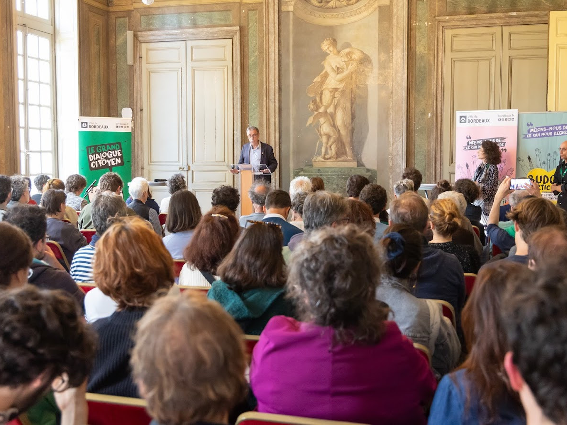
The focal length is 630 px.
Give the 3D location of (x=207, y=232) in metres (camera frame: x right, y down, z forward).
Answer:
(-0.39, 0.10, 3.23)

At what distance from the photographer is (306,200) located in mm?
3934

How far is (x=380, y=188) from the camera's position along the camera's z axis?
4806 millimetres

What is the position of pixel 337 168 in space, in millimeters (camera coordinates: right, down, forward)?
(858, -706, 10010)

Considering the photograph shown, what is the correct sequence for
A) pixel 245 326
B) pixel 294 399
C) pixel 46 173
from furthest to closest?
1. pixel 46 173
2. pixel 245 326
3. pixel 294 399

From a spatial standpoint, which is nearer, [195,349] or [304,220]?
[195,349]

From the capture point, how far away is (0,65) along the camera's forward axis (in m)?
8.00

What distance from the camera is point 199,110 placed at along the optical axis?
10.5 metres

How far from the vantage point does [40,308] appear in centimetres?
130

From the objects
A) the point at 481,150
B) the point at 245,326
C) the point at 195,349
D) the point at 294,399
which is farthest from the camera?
the point at 481,150

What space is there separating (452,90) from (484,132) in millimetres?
1217

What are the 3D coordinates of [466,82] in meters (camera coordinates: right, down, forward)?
(2.72, -1.94, 9.36)

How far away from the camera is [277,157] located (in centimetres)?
1014

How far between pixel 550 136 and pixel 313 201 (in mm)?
5524

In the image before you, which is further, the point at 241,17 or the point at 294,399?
the point at 241,17

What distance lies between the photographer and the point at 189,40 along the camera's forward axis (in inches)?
409

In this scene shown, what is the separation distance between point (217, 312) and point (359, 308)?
661mm

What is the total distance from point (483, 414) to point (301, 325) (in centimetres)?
58

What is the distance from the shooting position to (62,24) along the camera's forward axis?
9734mm

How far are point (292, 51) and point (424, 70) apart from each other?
213 centimetres

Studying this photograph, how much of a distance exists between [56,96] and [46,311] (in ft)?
30.5

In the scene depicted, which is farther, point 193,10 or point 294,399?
point 193,10

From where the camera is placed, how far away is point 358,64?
9.89 metres
